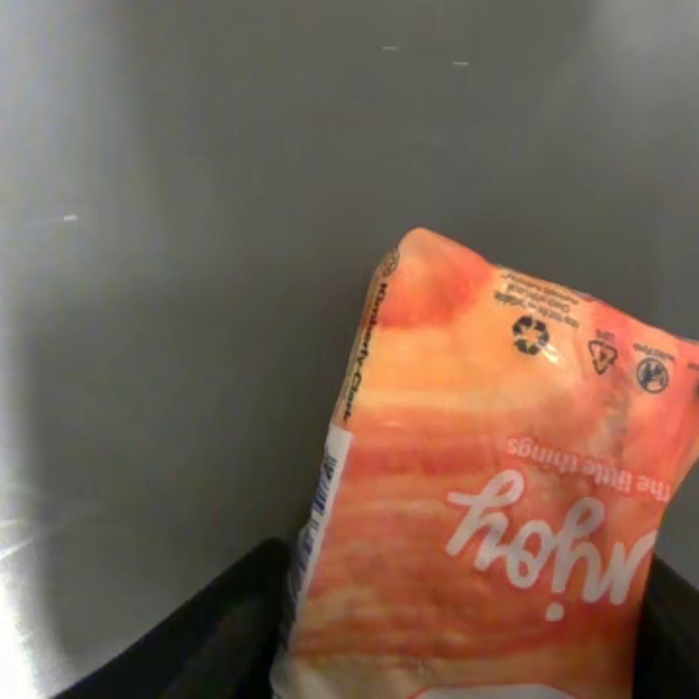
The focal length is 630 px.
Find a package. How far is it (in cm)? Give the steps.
Location: (529, 410)
Edge pixels: (325, 453), (647, 568)
Span in the image = √((647 − 325)² + (568 − 453)²) = 342 px
Real span ≈ 4.3 cm
Depth = focal length × real span ÷ span in the image = 630 × 4.3 ÷ 342 = 7.9 cm
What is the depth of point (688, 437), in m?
0.083
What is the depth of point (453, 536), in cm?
7.8
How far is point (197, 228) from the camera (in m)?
0.088
